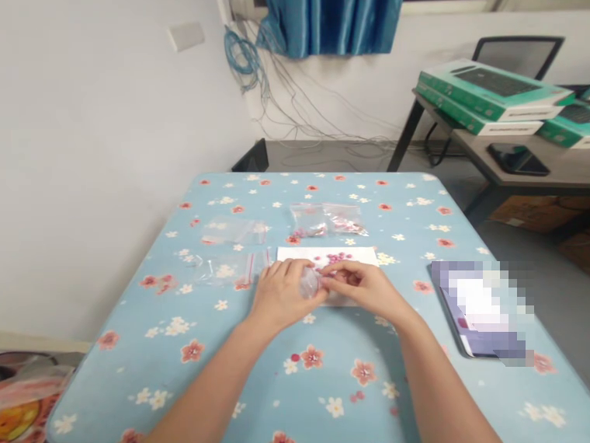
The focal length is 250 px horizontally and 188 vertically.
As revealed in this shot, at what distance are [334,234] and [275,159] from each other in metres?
1.56

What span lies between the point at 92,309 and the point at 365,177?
0.75 m

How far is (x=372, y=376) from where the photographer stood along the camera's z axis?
309 mm

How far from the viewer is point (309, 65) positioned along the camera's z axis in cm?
157.2

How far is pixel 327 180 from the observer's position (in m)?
0.60

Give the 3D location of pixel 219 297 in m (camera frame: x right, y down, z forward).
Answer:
(-0.115, 0.153, 0.387)

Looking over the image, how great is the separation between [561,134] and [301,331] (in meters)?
0.82

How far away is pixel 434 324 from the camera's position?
349mm

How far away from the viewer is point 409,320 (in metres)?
0.29

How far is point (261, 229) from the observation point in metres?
0.48

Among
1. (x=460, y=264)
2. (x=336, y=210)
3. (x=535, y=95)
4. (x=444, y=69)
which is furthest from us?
(x=444, y=69)

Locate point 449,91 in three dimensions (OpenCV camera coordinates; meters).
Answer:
(0.486, -0.546, 0.756)

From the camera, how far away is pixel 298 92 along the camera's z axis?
1746 mm

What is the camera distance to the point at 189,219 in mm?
512

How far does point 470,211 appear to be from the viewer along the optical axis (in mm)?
605

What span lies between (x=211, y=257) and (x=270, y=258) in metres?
0.10

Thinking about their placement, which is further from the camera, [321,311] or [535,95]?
[535,95]

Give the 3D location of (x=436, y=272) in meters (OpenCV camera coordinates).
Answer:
(0.229, 0.110, 0.411)

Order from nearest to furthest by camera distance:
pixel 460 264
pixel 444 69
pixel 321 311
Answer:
1. pixel 321 311
2. pixel 460 264
3. pixel 444 69

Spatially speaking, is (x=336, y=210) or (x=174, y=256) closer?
(x=174, y=256)

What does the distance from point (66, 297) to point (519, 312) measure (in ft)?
2.73

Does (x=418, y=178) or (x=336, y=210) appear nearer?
(x=336, y=210)

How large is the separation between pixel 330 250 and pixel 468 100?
0.72 meters
